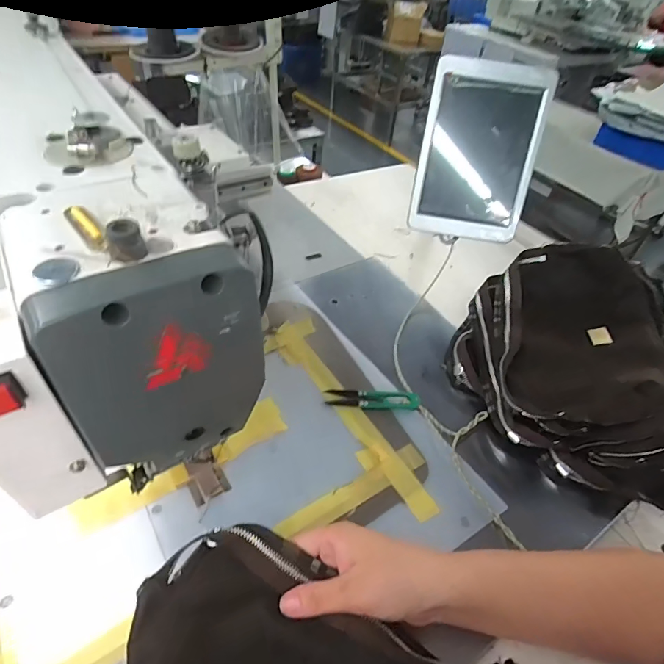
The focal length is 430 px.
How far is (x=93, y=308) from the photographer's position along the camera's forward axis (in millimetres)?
197

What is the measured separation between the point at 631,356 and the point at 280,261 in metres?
0.465

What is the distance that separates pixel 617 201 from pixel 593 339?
2.187 meters

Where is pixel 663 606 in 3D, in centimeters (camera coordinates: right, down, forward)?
(23.1, 19.1, 29.7)

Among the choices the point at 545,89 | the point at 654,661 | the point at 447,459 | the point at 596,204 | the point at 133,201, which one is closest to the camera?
the point at 133,201

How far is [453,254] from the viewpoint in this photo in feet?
2.380

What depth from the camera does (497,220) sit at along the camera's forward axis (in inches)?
22.69

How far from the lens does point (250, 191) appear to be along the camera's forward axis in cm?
70.7

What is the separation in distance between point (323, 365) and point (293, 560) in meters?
0.235

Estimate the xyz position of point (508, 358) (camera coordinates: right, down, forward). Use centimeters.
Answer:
(19.5, 3.0, 47.0)

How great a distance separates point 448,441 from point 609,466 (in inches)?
5.88

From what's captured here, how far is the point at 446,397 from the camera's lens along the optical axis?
508 mm

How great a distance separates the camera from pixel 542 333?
529 millimetres

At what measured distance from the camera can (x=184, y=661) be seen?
27.9 centimetres

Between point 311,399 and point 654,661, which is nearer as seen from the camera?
point 654,661

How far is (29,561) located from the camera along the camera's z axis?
0.343 m

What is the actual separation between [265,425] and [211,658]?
203 millimetres

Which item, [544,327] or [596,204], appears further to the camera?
[596,204]

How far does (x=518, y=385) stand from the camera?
439mm

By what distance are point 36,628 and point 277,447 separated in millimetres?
225

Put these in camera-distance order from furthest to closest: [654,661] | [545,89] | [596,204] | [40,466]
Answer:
[596,204] → [545,89] → [654,661] → [40,466]

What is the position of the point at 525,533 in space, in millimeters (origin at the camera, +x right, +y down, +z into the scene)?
(209, 218, 461)

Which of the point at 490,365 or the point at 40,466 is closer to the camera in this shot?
the point at 40,466
